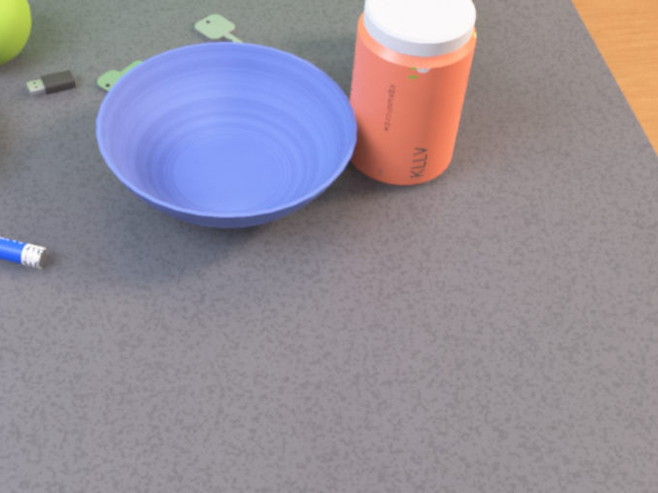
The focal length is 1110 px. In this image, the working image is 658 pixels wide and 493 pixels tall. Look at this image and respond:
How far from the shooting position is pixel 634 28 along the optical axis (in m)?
2.444

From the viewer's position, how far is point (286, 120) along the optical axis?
2.767 feet

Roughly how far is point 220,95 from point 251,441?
29.7 centimetres

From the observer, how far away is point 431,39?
0.728m

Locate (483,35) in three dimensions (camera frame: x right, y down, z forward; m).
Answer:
(0.132, -0.180, 0.956)

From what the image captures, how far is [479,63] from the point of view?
93.1 centimetres

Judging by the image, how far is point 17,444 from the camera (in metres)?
0.659

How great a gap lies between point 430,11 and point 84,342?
316mm

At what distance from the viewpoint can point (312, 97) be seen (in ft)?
2.732

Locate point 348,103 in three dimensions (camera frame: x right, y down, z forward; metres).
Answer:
(0.014, -0.104, 0.805)

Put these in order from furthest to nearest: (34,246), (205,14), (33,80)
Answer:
(205,14), (33,80), (34,246)

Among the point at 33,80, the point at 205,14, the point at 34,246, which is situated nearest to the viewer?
the point at 34,246

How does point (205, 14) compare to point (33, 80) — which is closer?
point (33, 80)

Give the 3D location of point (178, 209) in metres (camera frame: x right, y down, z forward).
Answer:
(-0.098, -0.024, 0.723)

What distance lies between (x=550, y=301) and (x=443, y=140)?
13.8 centimetres

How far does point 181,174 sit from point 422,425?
0.264 metres

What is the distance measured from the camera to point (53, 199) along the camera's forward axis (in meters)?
0.794

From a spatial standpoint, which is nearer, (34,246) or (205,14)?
(34,246)

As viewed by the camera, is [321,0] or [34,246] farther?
[321,0]

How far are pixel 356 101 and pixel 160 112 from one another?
152 mm

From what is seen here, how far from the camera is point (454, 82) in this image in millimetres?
761

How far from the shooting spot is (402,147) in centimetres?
79.2

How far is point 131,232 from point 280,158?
128 mm
